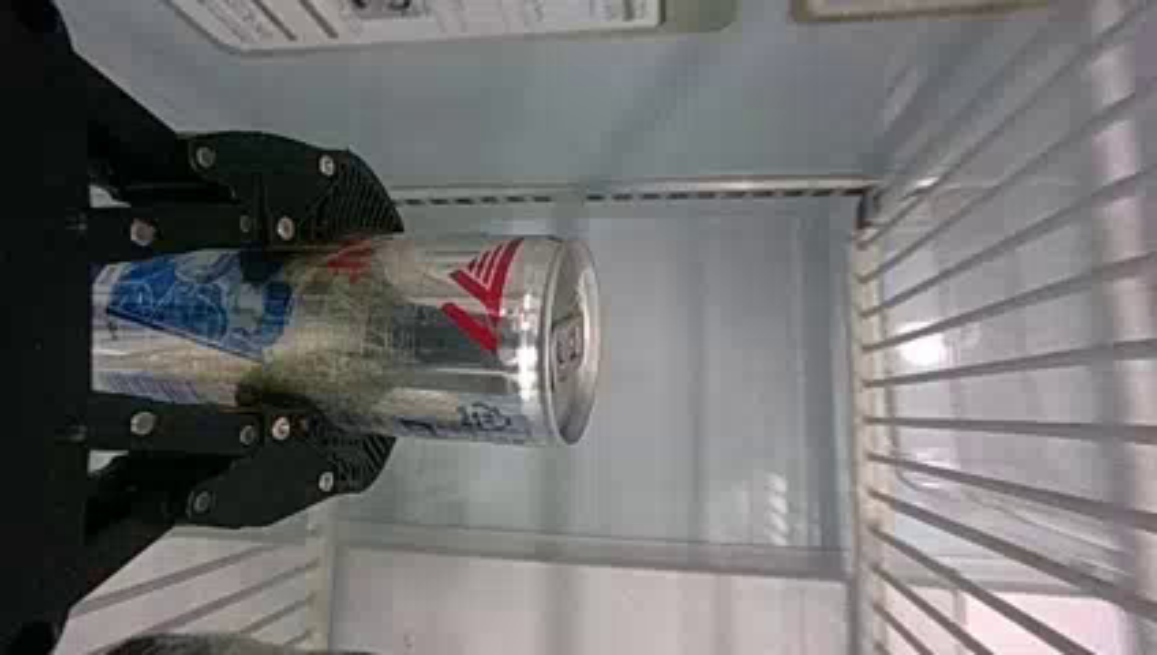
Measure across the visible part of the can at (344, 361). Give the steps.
Real size ≈ 4.4 cm
Opposite edges: (342, 426), (349, 243)
Size in the image = sqrt((349 - 342)^2 + (426 - 243)^2) = 183 px
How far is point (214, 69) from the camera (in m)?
0.202
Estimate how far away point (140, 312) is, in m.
0.141
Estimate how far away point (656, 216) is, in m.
0.330
